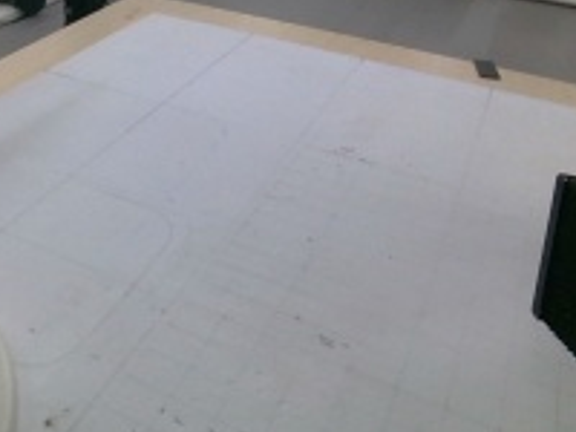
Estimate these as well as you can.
Question: Depth to the surface at (x=234, y=324), please. Answer in centimeters. Use a full sentence.
Answer: The surface at (x=234, y=324) lies at roughly 34.6 cm from the camera.

Question: how far away is the surface at (x=393, y=93) from the camera in this shot
Answer in centimeters. Use a full sentence.
Answer: From where the picture was taken, the surface at (x=393, y=93) is about 60.0 cm away.

Question: distance from camera to the surface at (x=545, y=128) in centimeters? Use a full sentence.
Answer: Seen from the camera, the surface at (x=545, y=128) lies at a depth of 57.6 cm.

Question: Estimate how far from the lens the surface at (x=131, y=318) is. Answer in centimeters. Use a full sentence.
Answer: From the lens, the surface at (x=131, y=318) is about 33.9 cm away.

Question: Distance from camera to the surface at (x=10, y=289): does it exceed 60 cm?
Answer: no

Question: I'd like the distance from the camera to the surface at (x=560, y=277). Answer in centimeters. Use a full sentence.
Answer: The depth of the surface at (x=560, y=277) is 8.8 cm.

Question: Estimate the camera's range to the surface at (x=122, y=309). Answer in centimeters. Use a full sentence.
Answer: The depth at the surface at (x=122, y=309) is 34.3 cm.

